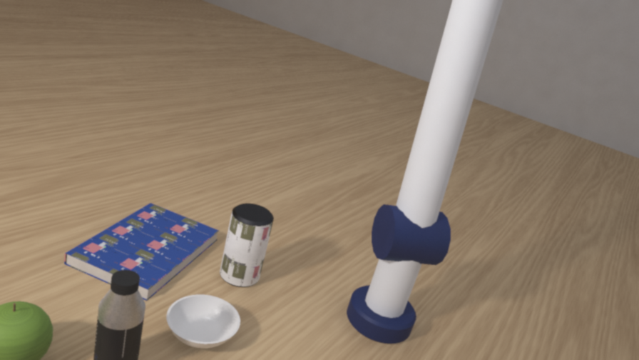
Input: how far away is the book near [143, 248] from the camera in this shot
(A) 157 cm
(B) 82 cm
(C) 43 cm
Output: B
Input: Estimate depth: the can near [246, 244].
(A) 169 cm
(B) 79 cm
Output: B
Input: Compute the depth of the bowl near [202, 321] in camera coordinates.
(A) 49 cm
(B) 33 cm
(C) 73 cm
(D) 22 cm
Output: C
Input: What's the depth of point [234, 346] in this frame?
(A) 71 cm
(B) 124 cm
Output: A
